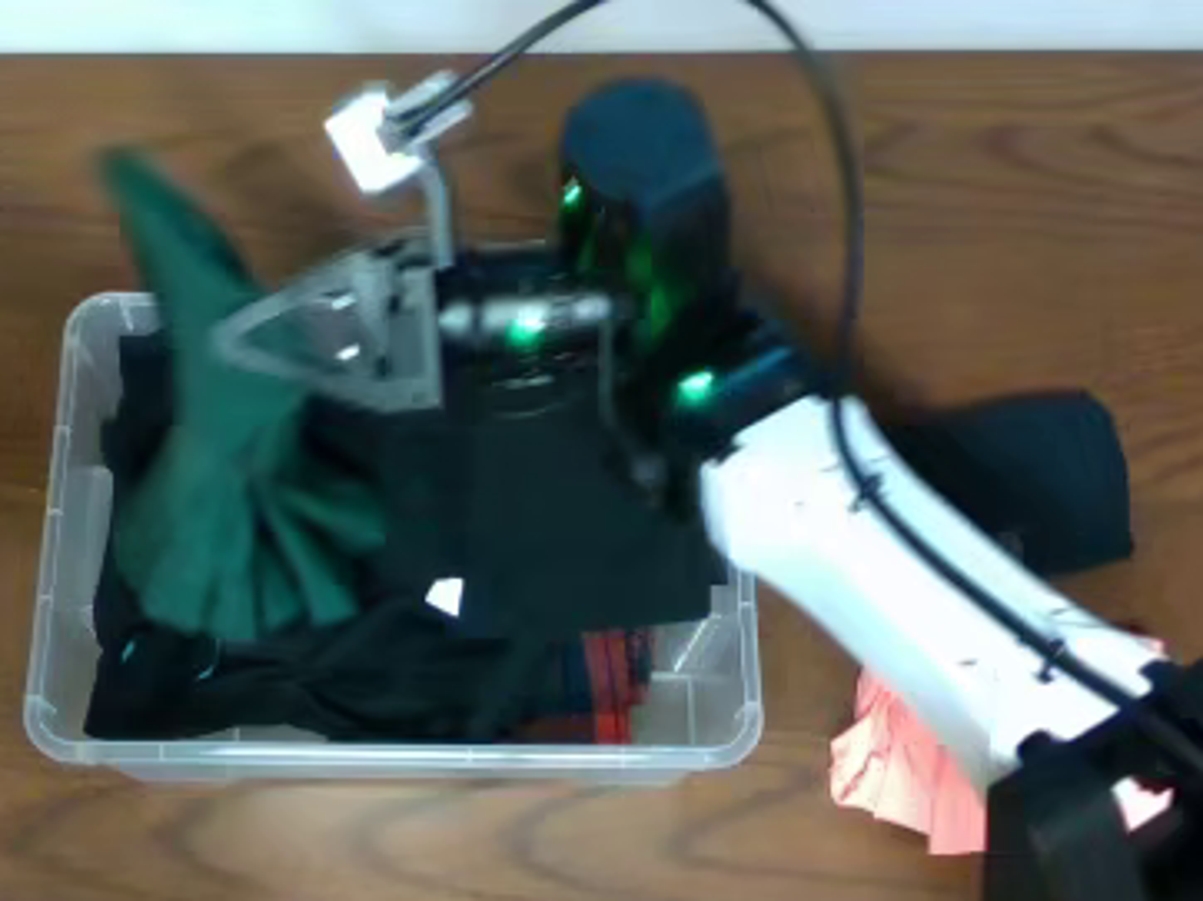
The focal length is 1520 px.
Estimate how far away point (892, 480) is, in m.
0.547
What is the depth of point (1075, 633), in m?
0.483
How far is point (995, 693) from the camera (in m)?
0.477
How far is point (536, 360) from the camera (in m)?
0.649
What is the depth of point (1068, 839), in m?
0.440
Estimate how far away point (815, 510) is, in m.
0.546
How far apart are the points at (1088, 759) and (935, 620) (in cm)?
7.2
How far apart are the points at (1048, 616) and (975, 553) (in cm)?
3.6
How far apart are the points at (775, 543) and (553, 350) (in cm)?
13.7
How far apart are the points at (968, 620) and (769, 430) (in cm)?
11.7
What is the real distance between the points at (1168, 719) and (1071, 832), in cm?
6.9
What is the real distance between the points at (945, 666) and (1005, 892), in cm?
7.4
